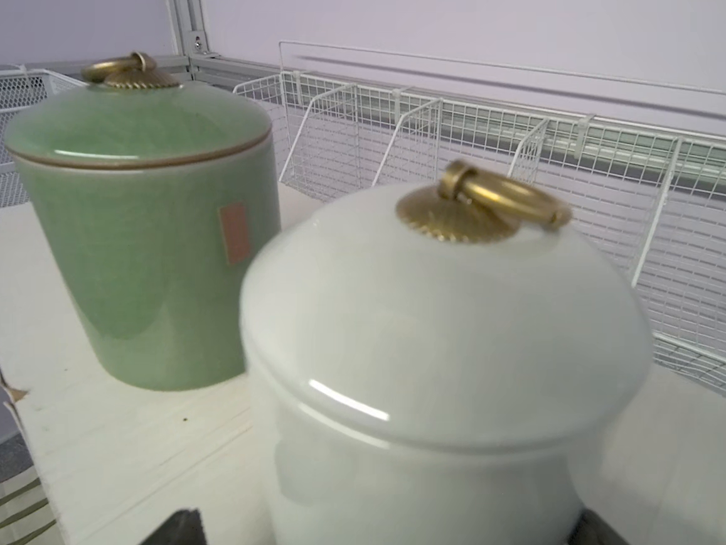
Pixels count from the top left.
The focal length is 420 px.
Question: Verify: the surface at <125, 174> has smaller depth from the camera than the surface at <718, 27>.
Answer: Yes

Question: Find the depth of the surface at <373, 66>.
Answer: Roughly 47.6 centimetres

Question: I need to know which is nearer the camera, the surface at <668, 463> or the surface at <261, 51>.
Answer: The surface at <668, 463>

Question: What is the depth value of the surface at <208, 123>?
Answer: Roughly 13.1 centimetres

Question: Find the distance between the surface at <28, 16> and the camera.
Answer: Roughly 49.5 centimetres

